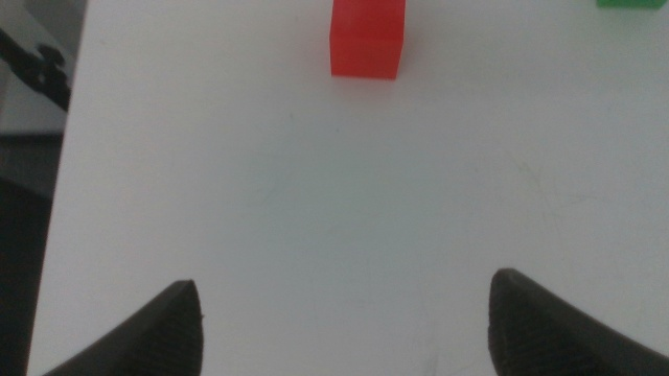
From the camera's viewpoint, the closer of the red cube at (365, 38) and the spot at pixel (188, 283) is the spot at pixel (188, 283).
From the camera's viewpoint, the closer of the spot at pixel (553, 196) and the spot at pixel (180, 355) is the spot at pixel (180, 355).
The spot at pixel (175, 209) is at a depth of 33.9 cm.
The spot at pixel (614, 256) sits 32.1 cm from the camera.
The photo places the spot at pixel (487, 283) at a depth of 31.9 cm.
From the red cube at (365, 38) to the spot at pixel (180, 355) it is 26.7 cm.
